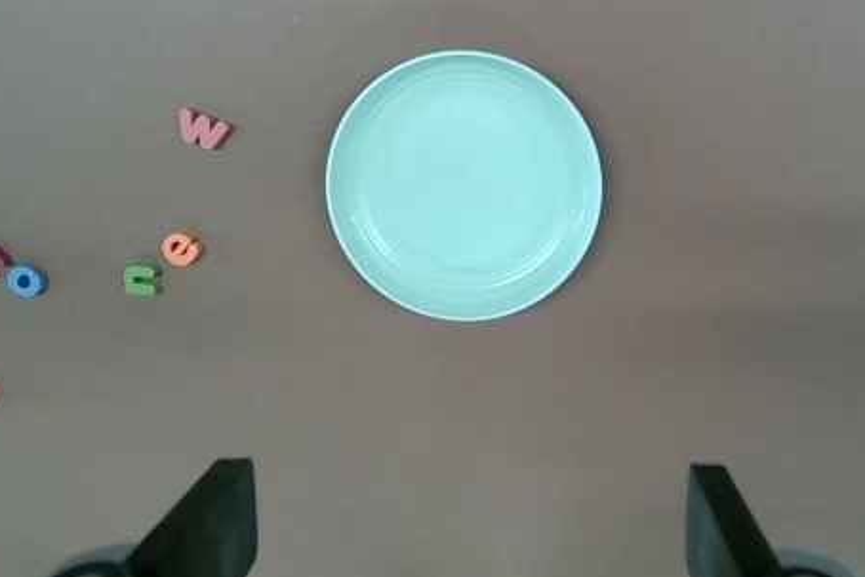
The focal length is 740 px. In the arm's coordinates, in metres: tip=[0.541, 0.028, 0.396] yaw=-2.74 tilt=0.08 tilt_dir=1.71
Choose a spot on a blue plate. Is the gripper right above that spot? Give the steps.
Blue plate: at (465, 172)
Going straight down, the gripper lands at: (518, 189)
Offset right in the image ≈ -0.038 m
Offset up in the image ≈ 0.013 m
Image right, in the arm's axes = (cos(yaw), sin(yaw)) = (cos(-2.74), sin(-2.74)) = (-0.920, -0.391)
Image up, in the arm's axes = (-sin(yaw), cos(yaw)) = (0.391, -0.920)
Move = offset right × image right + offset up × image up = -0.038 × (-0.920, -0.391) + 0.013 × (0.391, -0.920) = (0.040, 0.003) m
Target = tip + move = (0.541, 0.028) + (0.040, 0.003) = (0.581, 0.031) m
Distance to move = √(0.040² + 0.003²) = 0.040 m
Lined up (within 0.02 m)? 0.040 ≥ 0.02, so no
